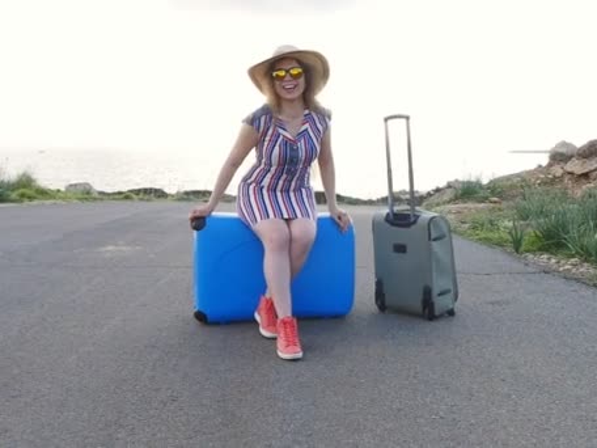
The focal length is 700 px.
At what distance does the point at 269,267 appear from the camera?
3873 mm

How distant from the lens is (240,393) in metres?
3.04

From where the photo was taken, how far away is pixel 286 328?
3.62 meters

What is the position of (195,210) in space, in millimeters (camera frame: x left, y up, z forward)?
(590, 79, 4048)

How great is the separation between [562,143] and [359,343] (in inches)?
526

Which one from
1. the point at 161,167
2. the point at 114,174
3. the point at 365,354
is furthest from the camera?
the point at 161,167

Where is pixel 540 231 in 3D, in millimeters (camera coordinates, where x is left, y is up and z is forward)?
(-2437, -73, 6928)

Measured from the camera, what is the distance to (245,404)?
9.57 ft

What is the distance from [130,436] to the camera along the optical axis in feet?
8.56

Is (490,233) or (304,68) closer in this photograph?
(304,68)

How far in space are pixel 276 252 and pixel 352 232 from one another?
0.69m

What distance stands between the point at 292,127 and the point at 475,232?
5.18 m

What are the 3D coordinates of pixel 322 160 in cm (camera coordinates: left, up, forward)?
(-15, 39, 424)

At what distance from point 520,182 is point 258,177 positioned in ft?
35.4

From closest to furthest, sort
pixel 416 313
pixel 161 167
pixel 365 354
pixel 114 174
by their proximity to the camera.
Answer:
pixel 365 354, pixel 416 313, pixel 114 174, pixel 161 167

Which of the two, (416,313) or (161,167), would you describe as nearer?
(416,313)

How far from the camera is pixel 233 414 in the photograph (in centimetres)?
281

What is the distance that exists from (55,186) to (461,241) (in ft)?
53.5

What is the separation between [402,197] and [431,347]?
43.6 ft

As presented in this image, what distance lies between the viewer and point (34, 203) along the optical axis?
1506cm

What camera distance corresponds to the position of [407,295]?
4.29 meters

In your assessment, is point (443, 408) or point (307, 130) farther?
point (307, 130)

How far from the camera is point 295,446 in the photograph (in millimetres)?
2514
